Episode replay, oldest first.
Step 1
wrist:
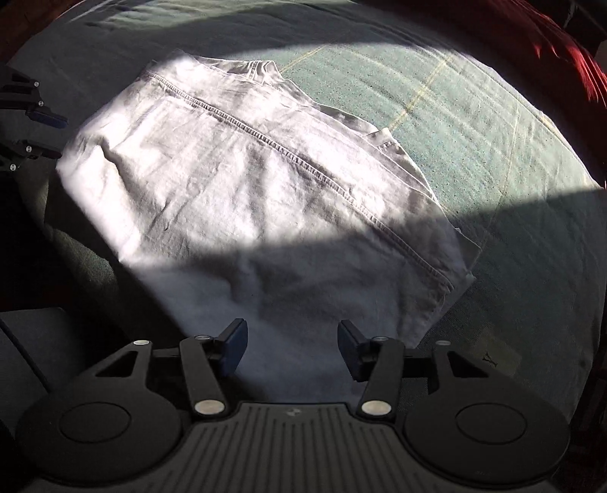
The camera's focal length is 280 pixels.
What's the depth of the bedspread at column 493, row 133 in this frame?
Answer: approximately 29.0 cm
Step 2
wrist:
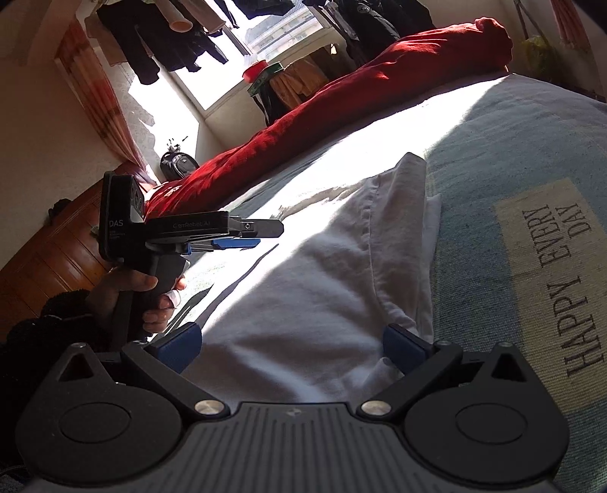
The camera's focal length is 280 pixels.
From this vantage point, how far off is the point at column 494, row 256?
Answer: approximately 14.0 cm
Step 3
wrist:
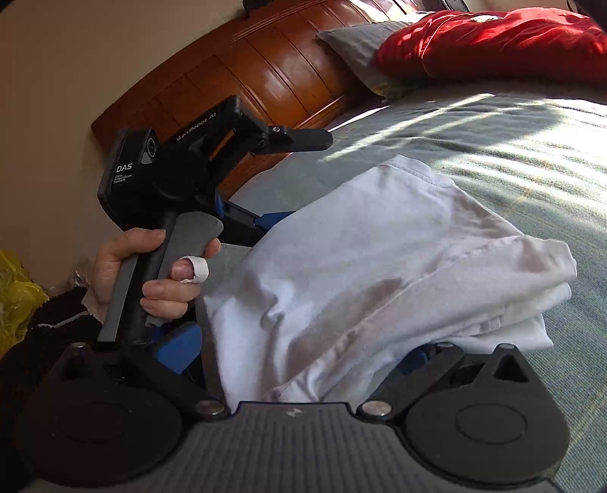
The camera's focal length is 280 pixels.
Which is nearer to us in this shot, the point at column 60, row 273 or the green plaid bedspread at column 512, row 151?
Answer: the green plaid bedspread at column 512, row 151
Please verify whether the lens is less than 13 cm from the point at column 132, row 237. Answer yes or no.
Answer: no
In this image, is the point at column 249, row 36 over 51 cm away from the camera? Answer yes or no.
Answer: yes
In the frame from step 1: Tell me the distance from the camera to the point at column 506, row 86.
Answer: approximately 32.8 cm
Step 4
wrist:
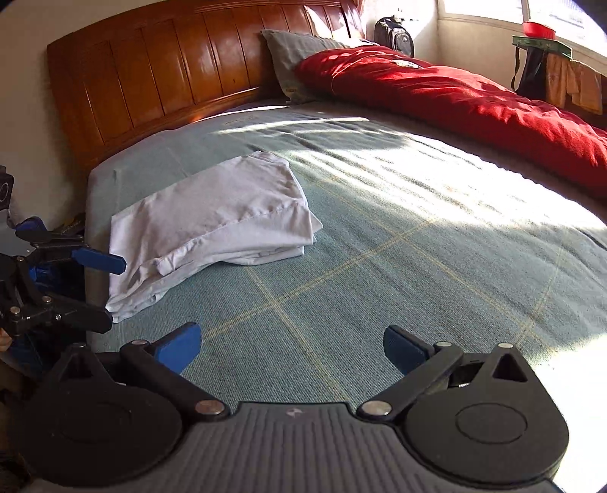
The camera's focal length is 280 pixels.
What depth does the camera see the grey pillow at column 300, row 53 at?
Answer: approximately 89.4 cm
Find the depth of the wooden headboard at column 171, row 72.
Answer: approximately 78.4 cm
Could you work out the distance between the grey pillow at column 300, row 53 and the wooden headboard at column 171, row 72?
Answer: approximately 49.5 cm
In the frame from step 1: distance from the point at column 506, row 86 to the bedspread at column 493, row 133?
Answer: approximately 18.2 cm
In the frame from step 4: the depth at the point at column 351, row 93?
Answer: approximately 74.4 cm
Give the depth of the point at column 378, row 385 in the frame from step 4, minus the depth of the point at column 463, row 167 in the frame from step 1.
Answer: -10.3 cm
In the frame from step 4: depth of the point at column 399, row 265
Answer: approximately 24.8 cm
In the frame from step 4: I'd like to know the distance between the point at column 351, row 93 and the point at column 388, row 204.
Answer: approximately 60.8 cm
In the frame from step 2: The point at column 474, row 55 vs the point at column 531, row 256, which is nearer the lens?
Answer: the point at column 531, row 256
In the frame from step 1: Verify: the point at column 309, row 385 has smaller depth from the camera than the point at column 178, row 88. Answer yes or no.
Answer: yes
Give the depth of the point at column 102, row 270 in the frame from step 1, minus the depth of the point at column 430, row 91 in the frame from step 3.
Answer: -33.5 cm
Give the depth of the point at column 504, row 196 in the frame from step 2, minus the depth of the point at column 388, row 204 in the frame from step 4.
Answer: -16.2 cm
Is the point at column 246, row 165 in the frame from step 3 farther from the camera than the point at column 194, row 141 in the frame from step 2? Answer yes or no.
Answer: no
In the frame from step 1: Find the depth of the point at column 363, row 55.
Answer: approximately 30.5 cm
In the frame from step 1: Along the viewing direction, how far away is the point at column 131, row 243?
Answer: approximately 24.6 cm
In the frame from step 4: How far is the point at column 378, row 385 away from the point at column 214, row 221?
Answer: approximately 23.0 cm
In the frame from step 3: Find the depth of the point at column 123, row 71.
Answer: approximately 68.9 cm
